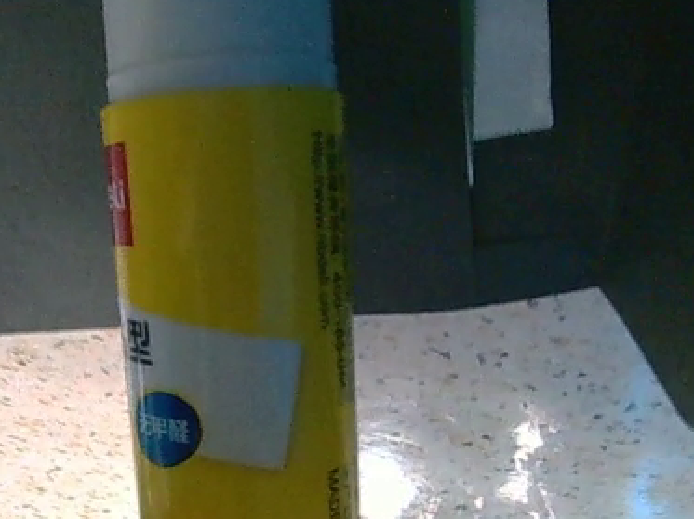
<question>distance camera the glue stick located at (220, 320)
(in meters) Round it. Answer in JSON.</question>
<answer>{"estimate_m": 0.07}</answer>
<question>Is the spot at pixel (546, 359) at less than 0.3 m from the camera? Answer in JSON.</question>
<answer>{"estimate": true}</answer>
